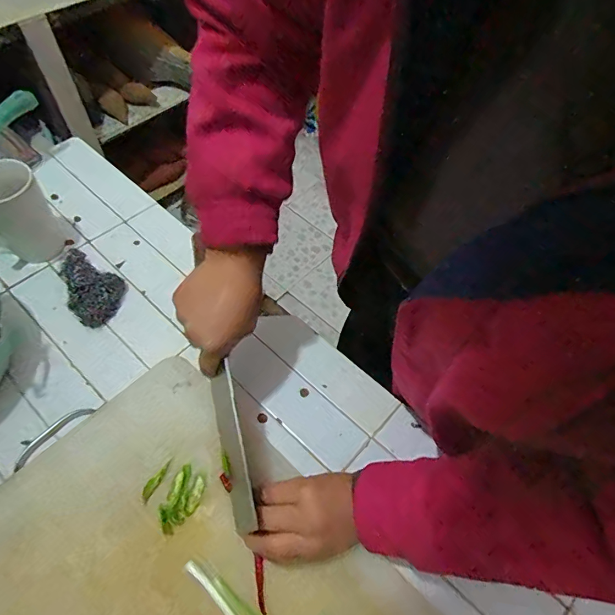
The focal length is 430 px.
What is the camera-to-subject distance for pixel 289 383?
52.1 centimetres

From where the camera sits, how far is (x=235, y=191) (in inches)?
15.01

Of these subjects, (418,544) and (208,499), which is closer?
(418,544)

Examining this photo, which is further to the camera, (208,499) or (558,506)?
(208,499)

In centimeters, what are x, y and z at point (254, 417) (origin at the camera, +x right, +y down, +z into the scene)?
(-6.0, 12.6, 49.4)

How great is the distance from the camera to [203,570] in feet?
1.287

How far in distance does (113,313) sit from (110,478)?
210 millimetres

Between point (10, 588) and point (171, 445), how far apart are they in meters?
0.173

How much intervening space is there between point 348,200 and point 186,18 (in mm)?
1260

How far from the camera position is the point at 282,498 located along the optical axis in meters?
0.386

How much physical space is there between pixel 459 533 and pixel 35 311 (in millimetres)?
535

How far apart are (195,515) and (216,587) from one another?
2.56 inches

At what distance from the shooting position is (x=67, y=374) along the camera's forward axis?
50.8 centimetres

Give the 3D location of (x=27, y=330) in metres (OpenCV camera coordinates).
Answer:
(-0.342, 0.029, 0.525)

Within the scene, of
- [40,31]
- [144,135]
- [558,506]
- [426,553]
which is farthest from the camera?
[144,135]

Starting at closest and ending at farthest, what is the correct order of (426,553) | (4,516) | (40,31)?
(426,553), (4,516), (40,31)

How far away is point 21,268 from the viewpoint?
1.952ft

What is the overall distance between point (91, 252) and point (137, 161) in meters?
0.860

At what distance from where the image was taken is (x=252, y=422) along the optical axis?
491mm

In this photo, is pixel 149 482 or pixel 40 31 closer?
pixel 149 482

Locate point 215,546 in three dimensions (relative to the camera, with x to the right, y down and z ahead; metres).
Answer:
(-0.087, 0.225, 0.405)

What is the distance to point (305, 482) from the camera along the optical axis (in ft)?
1.252

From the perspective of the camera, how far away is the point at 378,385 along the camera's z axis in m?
0.523
